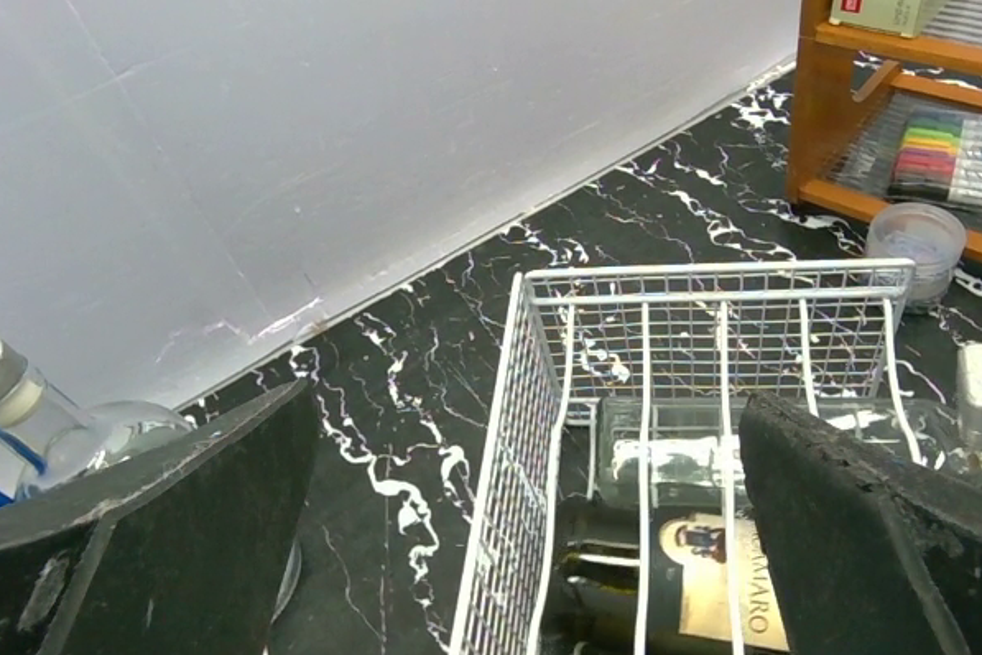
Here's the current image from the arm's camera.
Is the dark wine bottle inside 0.1 meters of the manipulator's finger tips?
No.
